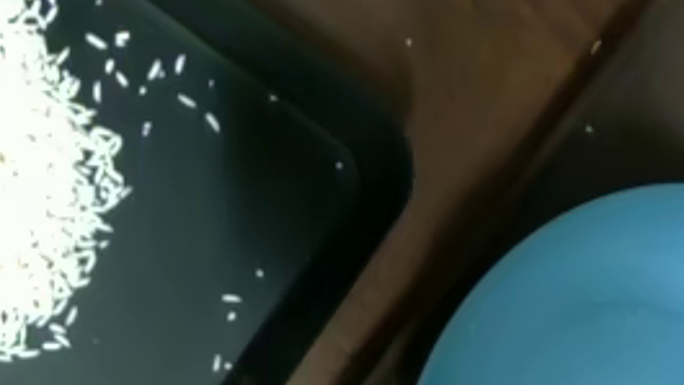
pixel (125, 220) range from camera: 28.4 centimeters.
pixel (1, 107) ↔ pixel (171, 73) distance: 5.5 centimeters.
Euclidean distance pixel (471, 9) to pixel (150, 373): 17.3 centimeters.
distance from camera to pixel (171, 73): 28.9 centimeters.
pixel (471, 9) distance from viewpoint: 31.4 centimeters.
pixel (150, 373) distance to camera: 28.3 centimeters.
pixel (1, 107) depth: 27.8 centimeters.
